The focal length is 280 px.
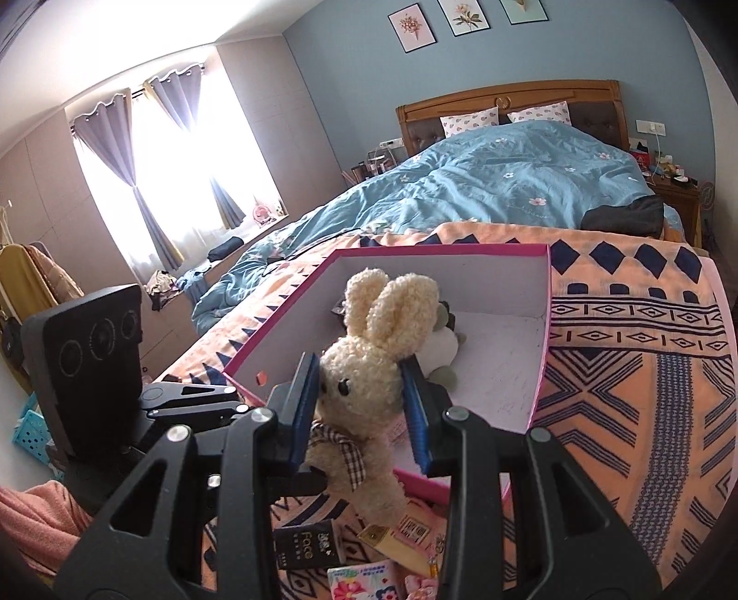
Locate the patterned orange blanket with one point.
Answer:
(646,369)

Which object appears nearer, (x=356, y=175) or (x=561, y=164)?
(x=561, y=164)

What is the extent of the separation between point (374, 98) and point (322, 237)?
68.79 inches

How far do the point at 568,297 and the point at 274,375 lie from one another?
0.391 m

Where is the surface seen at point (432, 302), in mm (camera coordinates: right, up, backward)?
(32, -5, -117)

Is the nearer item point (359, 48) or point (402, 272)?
point (402, 272)

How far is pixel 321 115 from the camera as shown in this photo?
254.1 cm

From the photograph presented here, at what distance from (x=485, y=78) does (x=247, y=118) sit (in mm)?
1961

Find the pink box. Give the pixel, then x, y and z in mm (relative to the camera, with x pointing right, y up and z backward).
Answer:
(461, 277), at (124, 15, -322)

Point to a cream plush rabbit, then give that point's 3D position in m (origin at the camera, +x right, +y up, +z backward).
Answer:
(369, 369), at (0.005, -0.030, -0.106)

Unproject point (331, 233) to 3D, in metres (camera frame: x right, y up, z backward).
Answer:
(-0.111, 0.246, -1.215)

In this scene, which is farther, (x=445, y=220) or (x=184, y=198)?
(x=184, y=198)

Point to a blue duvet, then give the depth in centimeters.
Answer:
(508, 185), 92.8 centimeters

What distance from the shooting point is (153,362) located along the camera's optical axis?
1729 mm

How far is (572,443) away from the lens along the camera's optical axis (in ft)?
0.559

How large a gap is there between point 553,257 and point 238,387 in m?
0.450

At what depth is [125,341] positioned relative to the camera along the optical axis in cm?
12.6

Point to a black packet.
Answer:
[305, 545]

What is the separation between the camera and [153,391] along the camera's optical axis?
15.6cm

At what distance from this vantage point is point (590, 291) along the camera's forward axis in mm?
280

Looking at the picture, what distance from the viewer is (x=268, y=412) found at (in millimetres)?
78

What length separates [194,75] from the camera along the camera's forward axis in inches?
70.60
